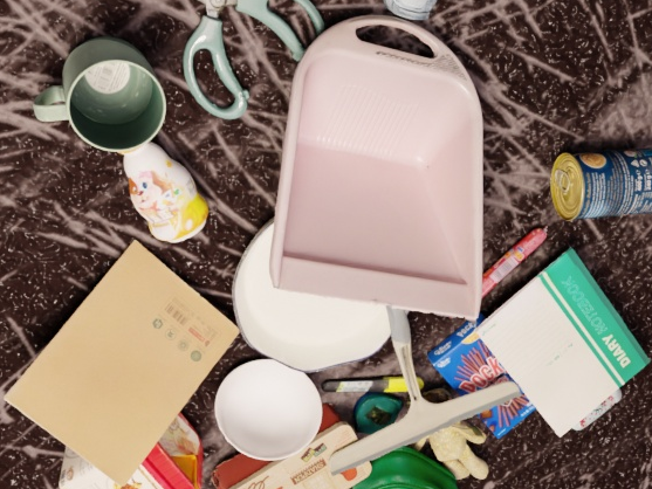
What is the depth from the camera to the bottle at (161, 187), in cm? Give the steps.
Edge pixels: (138, 147), (191, 238)
True size across the line of sight ~ 10.3 cm
Apparent size = sqrt((191 - 138)**2 + (238 - 147)**2) = 105 px
Focal length ~ 1070 px
Depth = focal length * true size / apparent size = 1070 * 10.3 / 105 = 105.0 cm
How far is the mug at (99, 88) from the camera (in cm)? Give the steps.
Edge pixels: (62, 70), (164, 120)
True size across the line of sight ~ 10.3 cm
Apparent size = sqrt((164 - 62)**2 + (120 - 70)**2) = 114 px
Depth = focal length * true size / apparent size = 1070 * 10.3 / 114 = 96.7 cm
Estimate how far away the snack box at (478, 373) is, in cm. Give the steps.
Edge pixels: (449, 335), (521, 423)
True size across the line of sight ~ 13.9 cm
Apparent size = sqrt((521 - 449)**2 + (423 - 335)**2) = 114 px
Depth = focal length * true size / apparent size = 1070 * 13.9 / 114 = 130.5 cm
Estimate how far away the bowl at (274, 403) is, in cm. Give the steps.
Edge pixels: (214, 411), (323, 411)
True size across the line of sight ~ 12.3 cm
Apparent size = 323 - 214 = 109 px
Depth = focal length * true size / apparent size = 1070 * 12.3 / 109 = 120.7 cm
